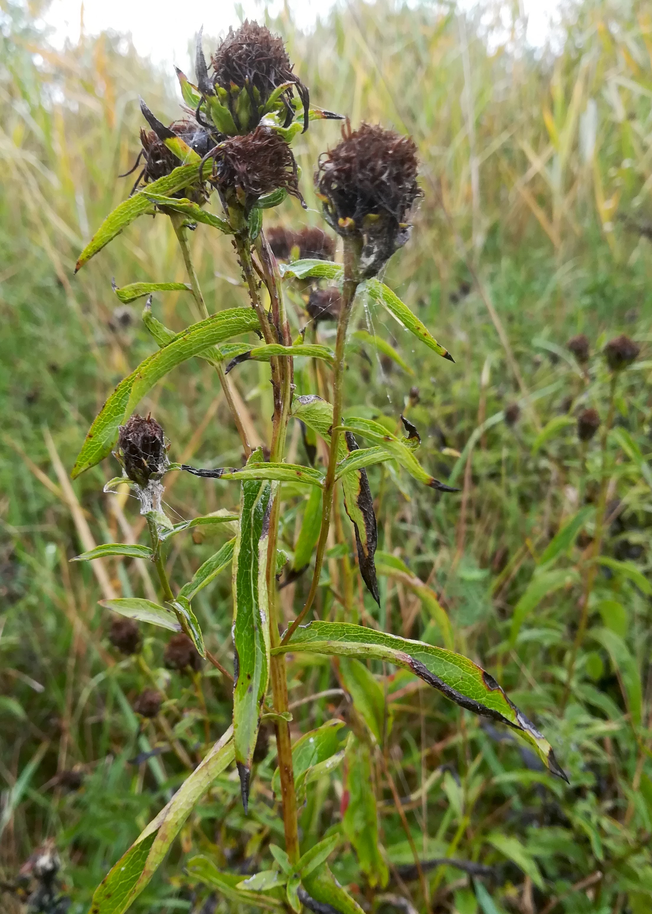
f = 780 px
camera-to-green lanceolate leaf at (250,621) distance (inches):
5.8
d(the plant stem at (272,547), the green lanceolate leaf at (250,621)) (inches):
0.9
camera depth of the leaf with blackened tip at (426,668) (inches):
6.1
the plant stem at (272,547) camera depth (inches):
6.6
the spot at (350,227) distance to camera (inches):
5.7
